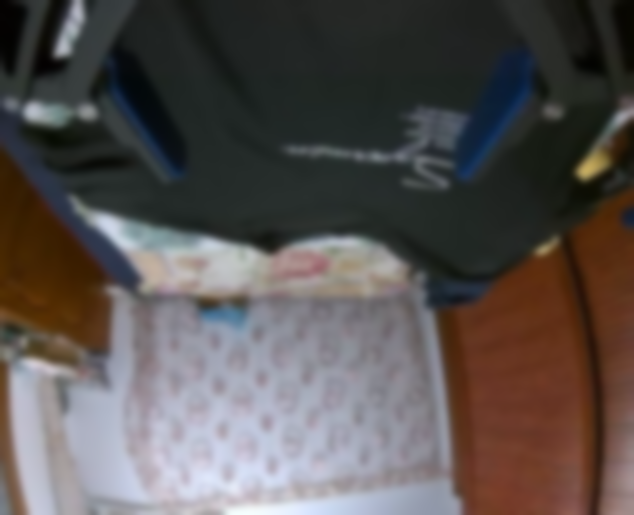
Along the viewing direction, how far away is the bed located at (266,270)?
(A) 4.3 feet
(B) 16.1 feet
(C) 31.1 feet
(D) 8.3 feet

(A) 4.3 feet

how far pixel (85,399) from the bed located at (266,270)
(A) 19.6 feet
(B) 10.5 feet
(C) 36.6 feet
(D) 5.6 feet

(D) 5.6 feet

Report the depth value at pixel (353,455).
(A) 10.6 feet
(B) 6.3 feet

(B) 6.3 feet

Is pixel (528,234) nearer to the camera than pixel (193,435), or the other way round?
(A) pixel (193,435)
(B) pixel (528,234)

(B) pixel (528,234)

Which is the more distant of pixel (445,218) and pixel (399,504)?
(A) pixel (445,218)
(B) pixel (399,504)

(B) pixel (399,504)

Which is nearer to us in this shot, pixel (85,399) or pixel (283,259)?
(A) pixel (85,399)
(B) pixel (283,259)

(B) pixel (283,259)

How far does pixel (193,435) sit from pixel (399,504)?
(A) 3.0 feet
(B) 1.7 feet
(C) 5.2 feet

(C) 5.2 feet

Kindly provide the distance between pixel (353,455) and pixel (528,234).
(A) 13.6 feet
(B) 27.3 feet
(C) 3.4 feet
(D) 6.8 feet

(D) 6.8 feet

